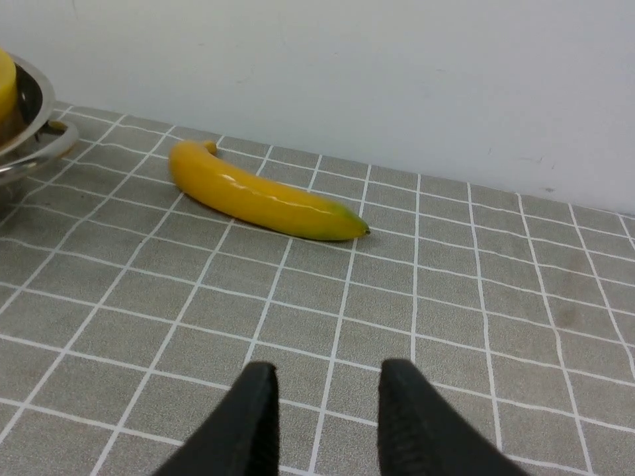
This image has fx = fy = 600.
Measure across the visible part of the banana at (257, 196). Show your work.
Physical span ≈ 16.7 cm
Opposite edges: (169, 154), (346, 239)
Span in the image = √((346 - 169)² + (239 - 154)²) = 196 px
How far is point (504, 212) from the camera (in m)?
0.558
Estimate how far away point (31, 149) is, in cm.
38.7
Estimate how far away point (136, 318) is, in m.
0.373
